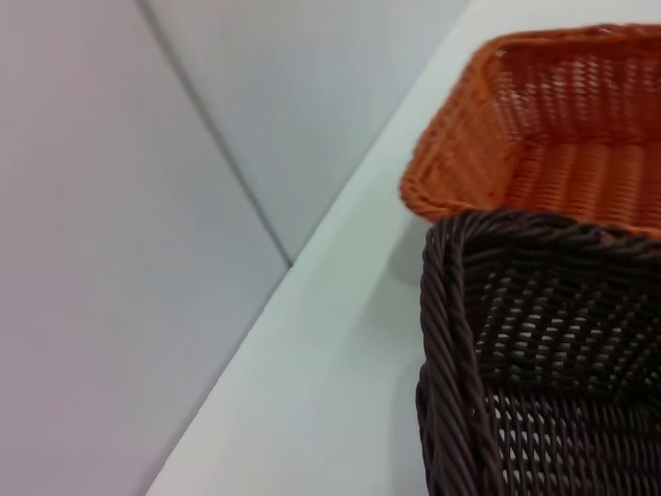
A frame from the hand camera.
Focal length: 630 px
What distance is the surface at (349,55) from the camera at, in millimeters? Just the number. 579
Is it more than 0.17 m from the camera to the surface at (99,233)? yes
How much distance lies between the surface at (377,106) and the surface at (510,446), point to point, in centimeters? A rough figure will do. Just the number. 38
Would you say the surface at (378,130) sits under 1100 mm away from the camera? yes
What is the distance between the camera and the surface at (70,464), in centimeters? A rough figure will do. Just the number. 40
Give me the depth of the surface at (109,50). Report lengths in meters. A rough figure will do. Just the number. 0.37
